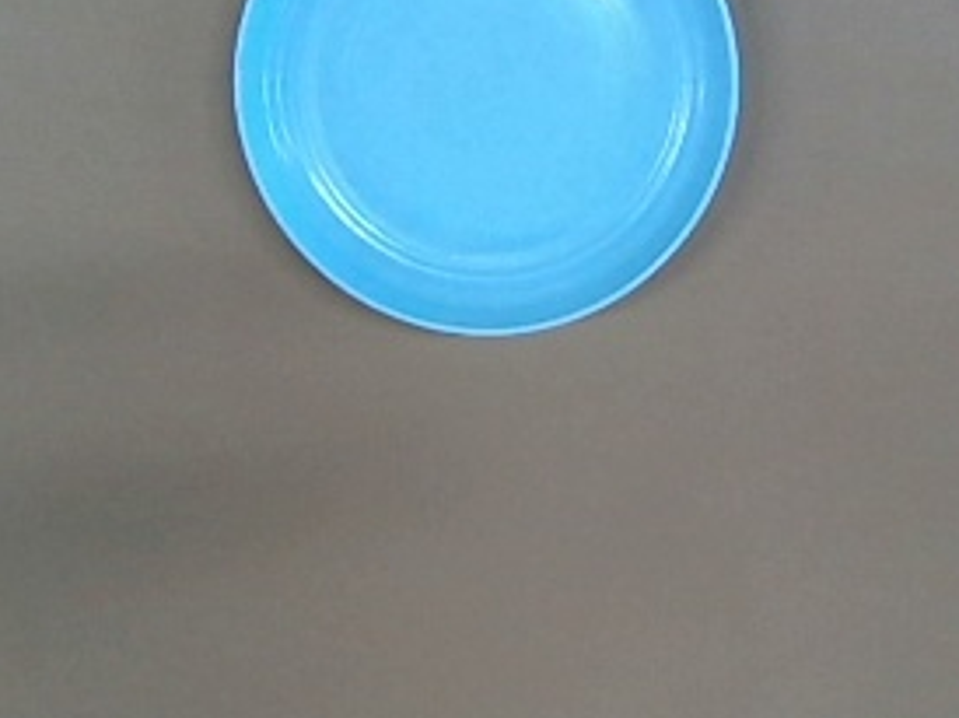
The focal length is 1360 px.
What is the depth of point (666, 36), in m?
0.544
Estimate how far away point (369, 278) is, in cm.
55.7
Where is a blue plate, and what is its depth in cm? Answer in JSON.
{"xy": [488, 71], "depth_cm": 55.0}
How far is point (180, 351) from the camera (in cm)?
57.9
